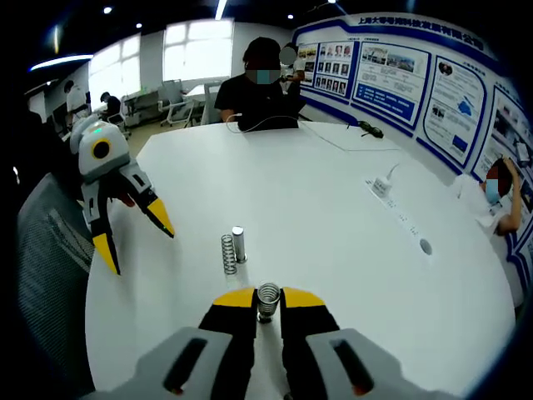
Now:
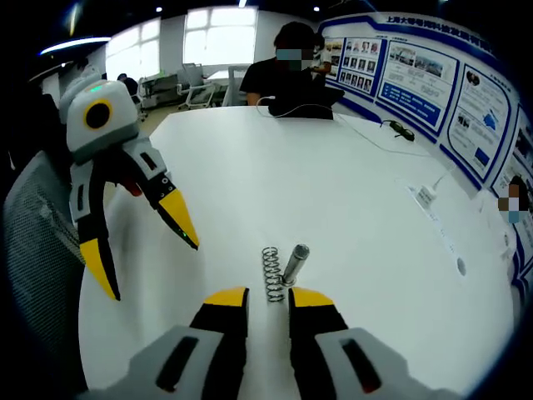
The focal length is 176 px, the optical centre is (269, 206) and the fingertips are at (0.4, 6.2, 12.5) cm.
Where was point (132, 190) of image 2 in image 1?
[127, 202]
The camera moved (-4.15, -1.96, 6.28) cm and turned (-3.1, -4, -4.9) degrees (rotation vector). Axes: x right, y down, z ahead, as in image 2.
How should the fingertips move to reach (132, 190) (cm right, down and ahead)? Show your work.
In image 1: (127, 202)
Lens distortion: too large to triangulate
Depth by eye ≈ 15.7 cm
Right of the camera ≈ -15.6 cm
Down from the camera ≈ -1.8 cm
From the fingertips = (right, down, depth) − fingertips = (-15.6, -1.8, 15.7) − (0.4, 6.2, 12.5) = (-16.0, -8.0, 3.2) cm
Is that point where the fingertips would close? no
